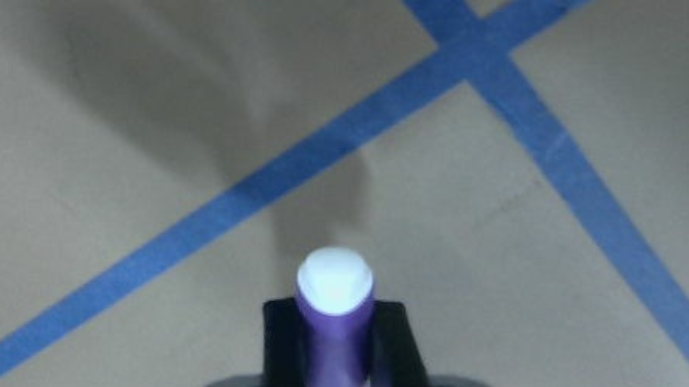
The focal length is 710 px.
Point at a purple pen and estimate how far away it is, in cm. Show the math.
Position in the image: (333, 275)
Opposite edges: (307, 351), (369, 351)
Apparent size = 369 - 307 = 62 px
True size ≈ 1.2 cm
Depth = focal length * true size / apparent size = 710 * 1.2 / 62 = 13.7 cm
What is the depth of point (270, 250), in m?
0.182
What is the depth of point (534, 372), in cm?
20.0
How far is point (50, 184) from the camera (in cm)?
17.5
